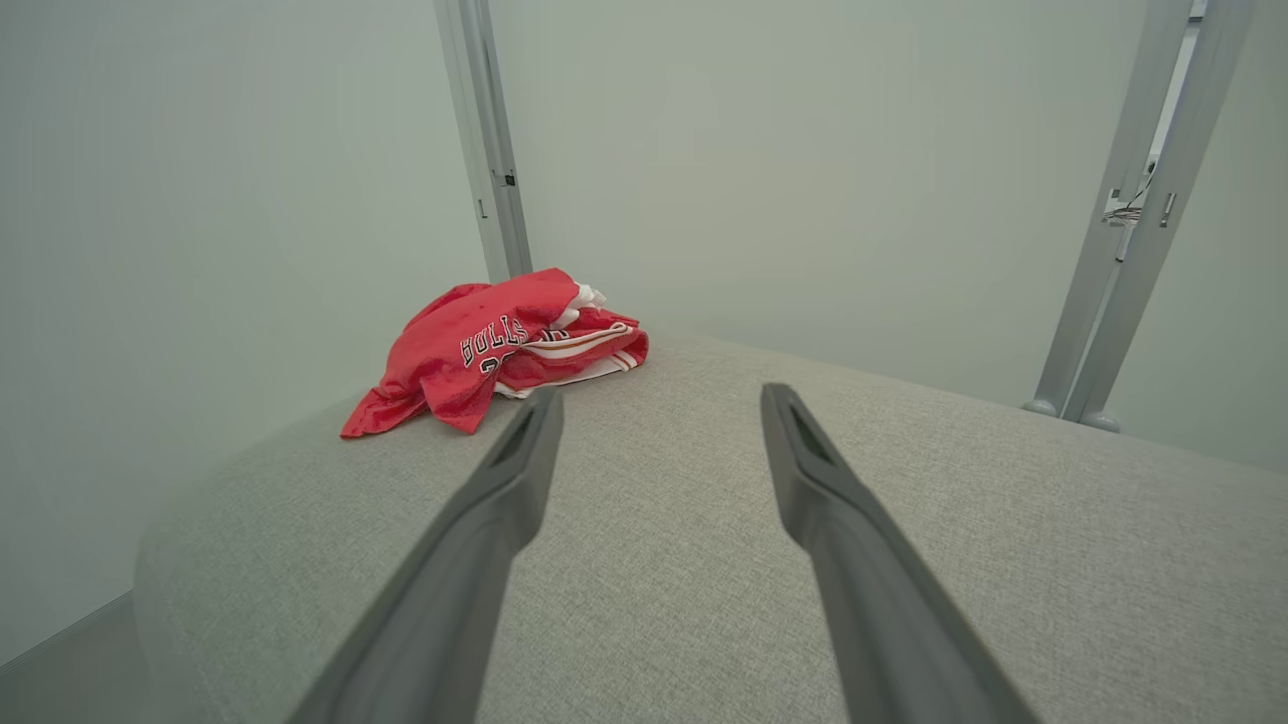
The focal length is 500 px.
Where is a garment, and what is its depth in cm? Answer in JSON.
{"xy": [492, 347], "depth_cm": 40.2}
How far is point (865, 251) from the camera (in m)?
0.689
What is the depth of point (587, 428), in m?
0.393
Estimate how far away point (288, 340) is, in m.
0.748
